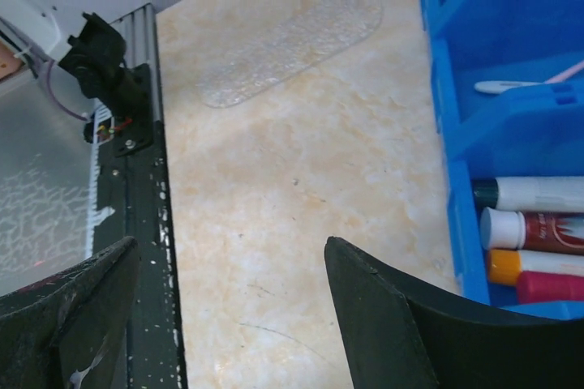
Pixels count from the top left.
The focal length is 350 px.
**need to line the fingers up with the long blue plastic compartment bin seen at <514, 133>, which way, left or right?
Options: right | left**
right

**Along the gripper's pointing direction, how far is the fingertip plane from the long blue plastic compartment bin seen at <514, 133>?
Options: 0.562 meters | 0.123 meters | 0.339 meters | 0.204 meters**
0.123 meters

